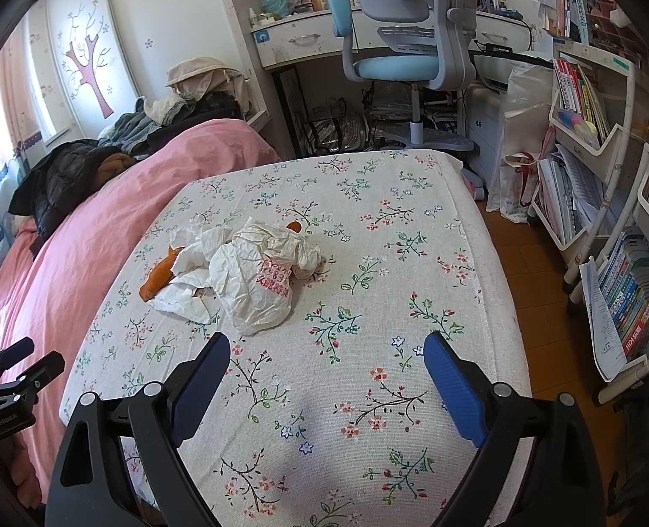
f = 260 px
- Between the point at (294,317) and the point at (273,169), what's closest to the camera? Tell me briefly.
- Should be the point at (294,317).
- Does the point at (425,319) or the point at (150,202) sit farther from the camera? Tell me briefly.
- Probably the point at (150,202).
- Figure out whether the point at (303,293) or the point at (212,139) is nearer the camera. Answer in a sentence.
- I'd say the point at (303,293).
